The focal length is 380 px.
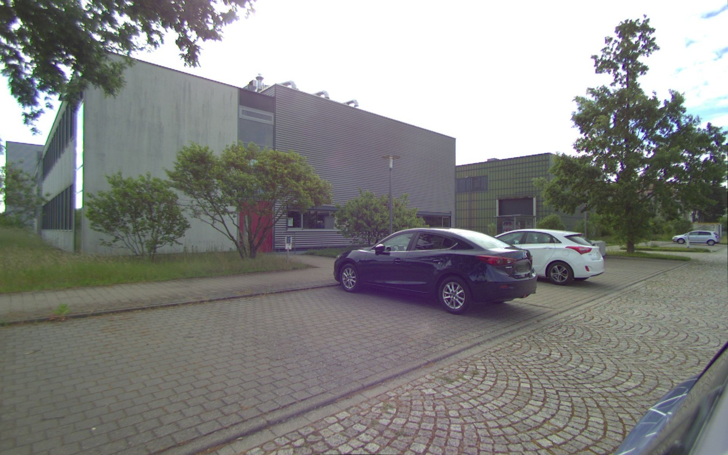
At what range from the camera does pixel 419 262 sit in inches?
275

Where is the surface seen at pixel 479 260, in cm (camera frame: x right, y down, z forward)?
(198, 59, 617)

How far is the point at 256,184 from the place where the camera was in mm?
10406

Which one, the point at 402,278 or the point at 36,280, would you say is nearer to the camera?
the point at 402,278

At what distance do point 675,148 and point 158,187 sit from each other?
75.7 feet

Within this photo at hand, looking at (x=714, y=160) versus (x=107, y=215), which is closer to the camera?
(x=107, y=215)

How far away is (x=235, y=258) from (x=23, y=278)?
15.6ft

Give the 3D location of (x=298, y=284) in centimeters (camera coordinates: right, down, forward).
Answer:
(-141, 138, 875)

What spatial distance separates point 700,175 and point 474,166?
3180cm

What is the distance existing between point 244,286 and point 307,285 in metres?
1.41

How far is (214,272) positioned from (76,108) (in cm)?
547

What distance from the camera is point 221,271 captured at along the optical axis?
423 inches

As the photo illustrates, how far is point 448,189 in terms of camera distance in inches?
1194

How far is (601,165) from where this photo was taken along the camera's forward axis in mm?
21498

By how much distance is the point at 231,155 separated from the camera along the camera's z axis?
1116 cm

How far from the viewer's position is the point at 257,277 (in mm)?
9900

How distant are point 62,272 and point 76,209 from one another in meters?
9.35

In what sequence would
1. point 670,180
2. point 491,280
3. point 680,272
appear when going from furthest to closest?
1. point 670,180
2. point 680,272
3. point 491,280

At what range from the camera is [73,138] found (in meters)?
16.5

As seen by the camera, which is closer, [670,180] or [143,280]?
[143,280]

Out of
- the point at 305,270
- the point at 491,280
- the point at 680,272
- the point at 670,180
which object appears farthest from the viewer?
the point at 670,180

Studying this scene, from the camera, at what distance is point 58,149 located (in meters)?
21.7

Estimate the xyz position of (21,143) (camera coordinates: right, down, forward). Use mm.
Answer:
(-44490, -10094, 49603)
